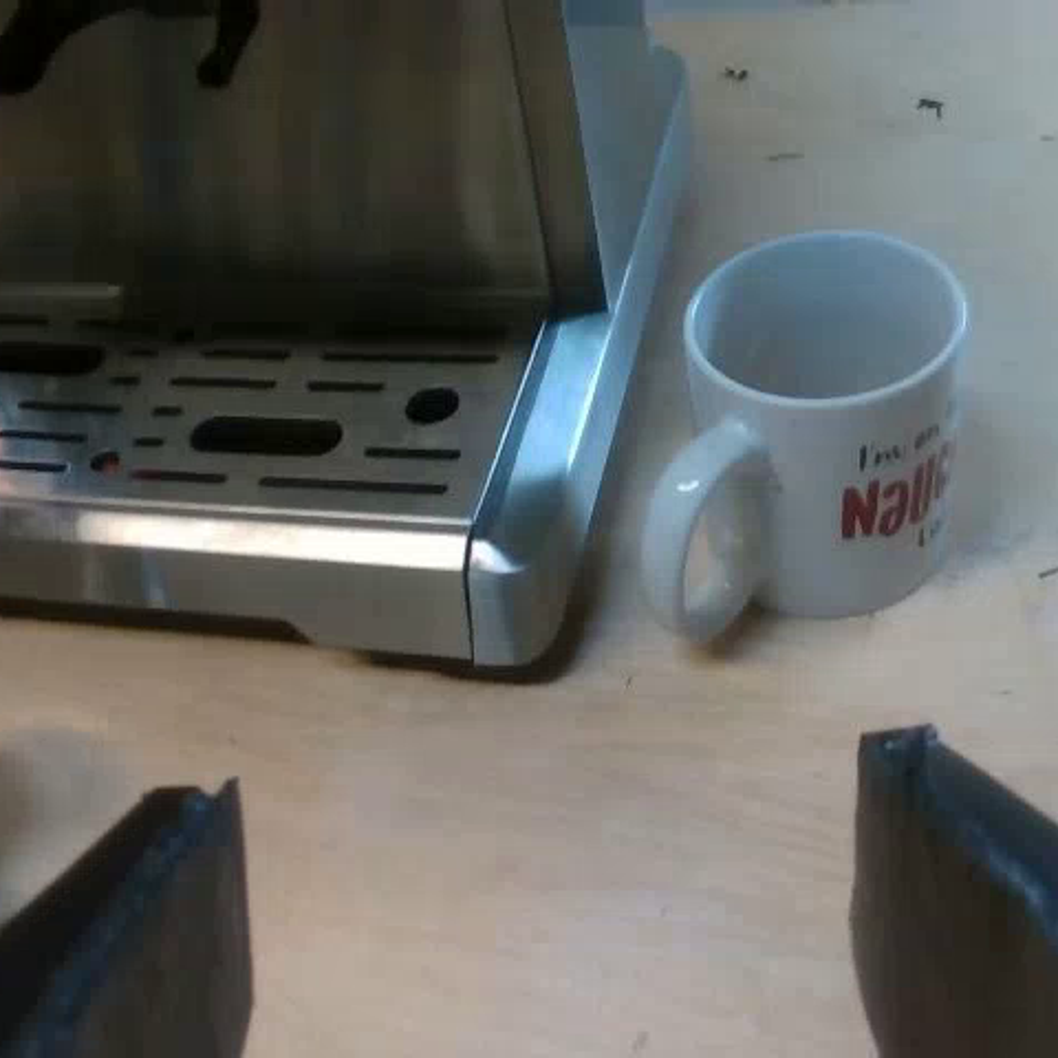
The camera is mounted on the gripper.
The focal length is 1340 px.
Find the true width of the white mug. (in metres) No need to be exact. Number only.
0.08
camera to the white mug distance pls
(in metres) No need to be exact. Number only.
0.38
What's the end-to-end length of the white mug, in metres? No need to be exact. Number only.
0.12
